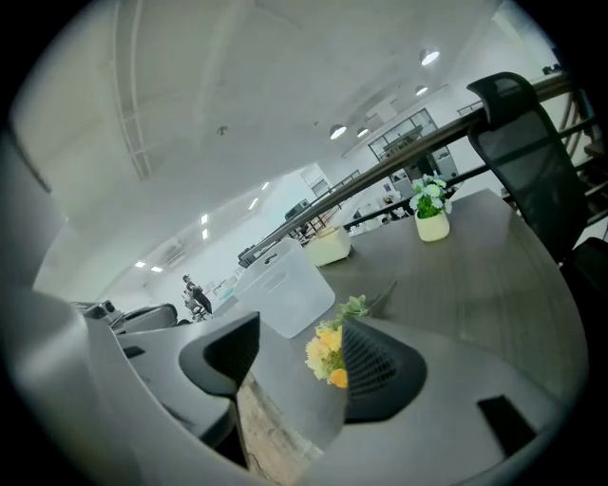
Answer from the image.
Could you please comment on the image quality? The image is brightly lit but slightly soft, with strong fisheye distortion and dark corners.
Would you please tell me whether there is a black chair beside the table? Yes, there is a black mesh-backed chair beside the table.
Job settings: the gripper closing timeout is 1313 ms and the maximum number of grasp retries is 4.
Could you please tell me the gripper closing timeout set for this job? 1313 ms
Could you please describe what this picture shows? A wide-angle view past two dark gripper fingers shows a table with a translucent white bin, yellow flowers, a potted plant and a light-coloured box, with a black mesh chair beside it in a bright office-like space.
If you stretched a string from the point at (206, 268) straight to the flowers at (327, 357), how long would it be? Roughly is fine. distance from the point at (206, 268) to the flowers at (327, 357) is roughly 649 centimeters
